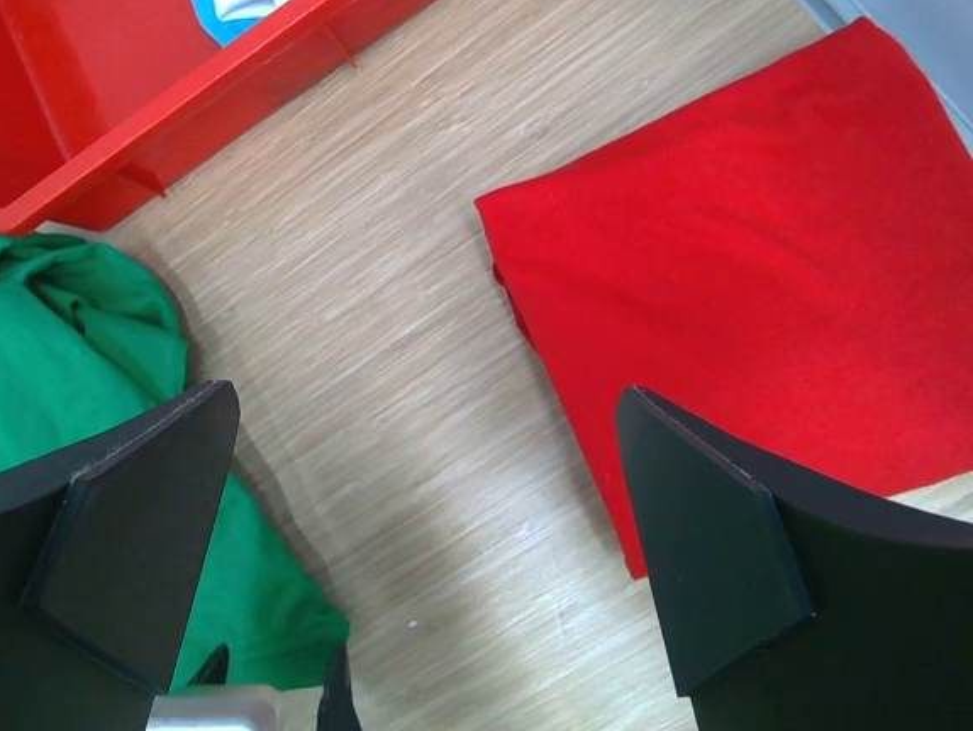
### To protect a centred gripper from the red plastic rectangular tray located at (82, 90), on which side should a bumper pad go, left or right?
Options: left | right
left

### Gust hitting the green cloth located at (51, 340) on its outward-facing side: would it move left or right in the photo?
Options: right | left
right

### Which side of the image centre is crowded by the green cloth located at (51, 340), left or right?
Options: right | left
left

